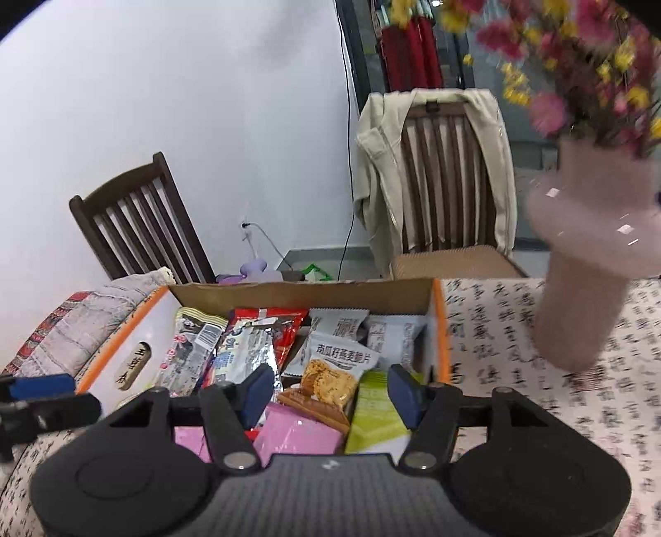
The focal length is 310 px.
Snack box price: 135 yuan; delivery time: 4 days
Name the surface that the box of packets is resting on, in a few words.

A table with a patterned cloth

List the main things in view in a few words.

Box of snack packets, vase of flowers, chairs, jacket, patterned tablecloth

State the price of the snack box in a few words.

135 yuan

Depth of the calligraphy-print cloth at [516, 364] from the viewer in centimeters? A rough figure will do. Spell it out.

twenty-four centimetres

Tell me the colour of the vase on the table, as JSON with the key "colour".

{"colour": "pink"}

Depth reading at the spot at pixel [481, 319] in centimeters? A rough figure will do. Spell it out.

thirty centimetres

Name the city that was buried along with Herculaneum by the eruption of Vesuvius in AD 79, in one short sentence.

The city was Pompeii.

